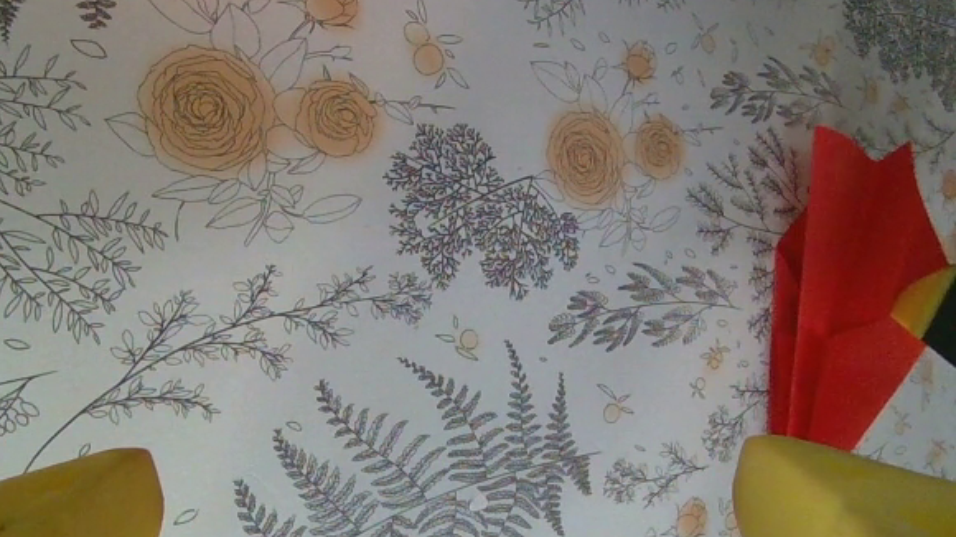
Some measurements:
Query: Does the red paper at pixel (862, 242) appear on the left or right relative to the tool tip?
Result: right
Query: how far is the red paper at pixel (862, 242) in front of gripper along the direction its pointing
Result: 8.4in
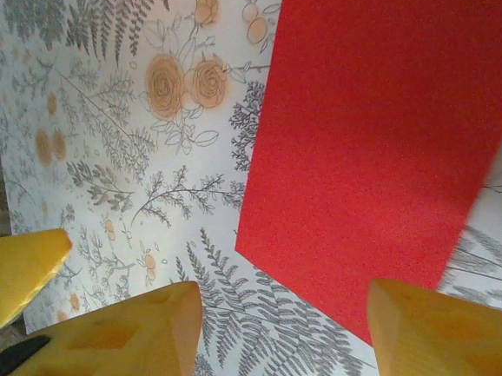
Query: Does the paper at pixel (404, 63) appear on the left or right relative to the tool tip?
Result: right
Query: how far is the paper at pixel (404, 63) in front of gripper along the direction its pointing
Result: 2.4in
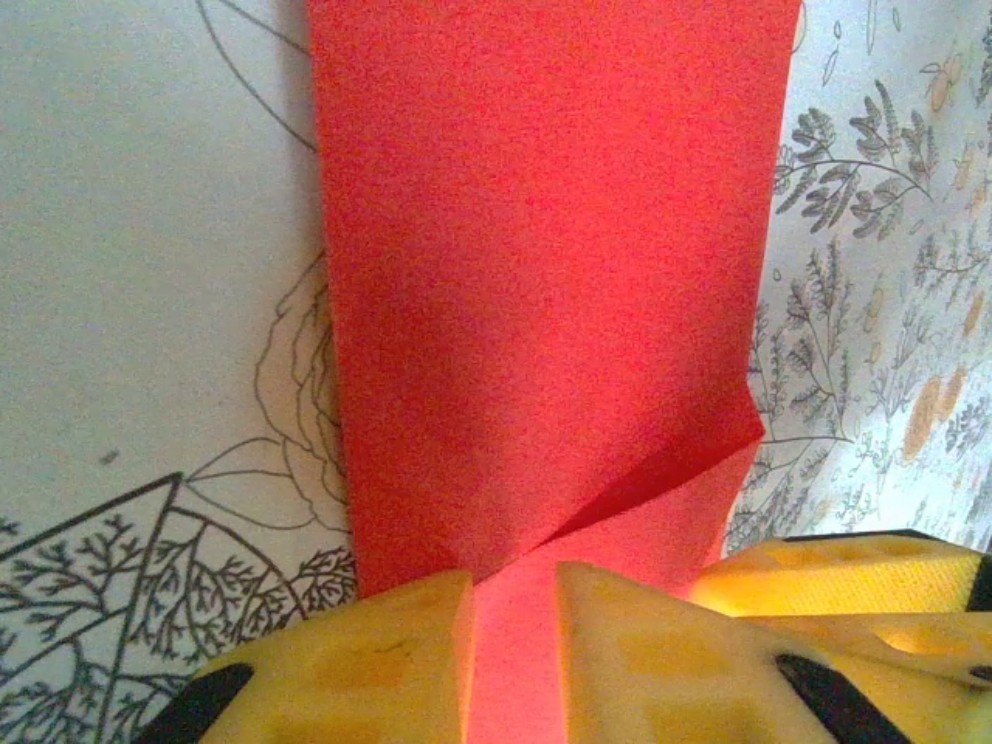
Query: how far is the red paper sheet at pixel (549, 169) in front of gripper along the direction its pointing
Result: 0.6in
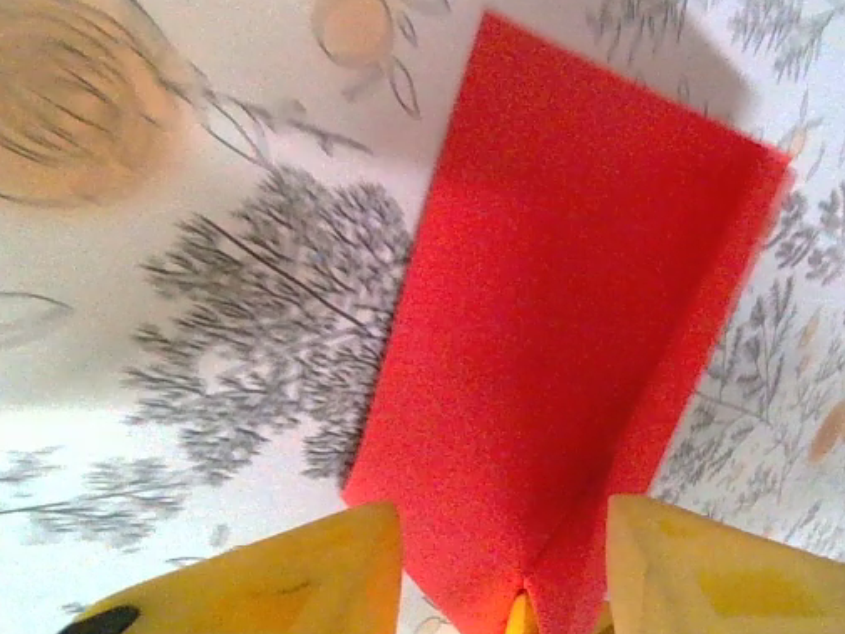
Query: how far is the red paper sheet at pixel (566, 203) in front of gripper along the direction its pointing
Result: 2.5in
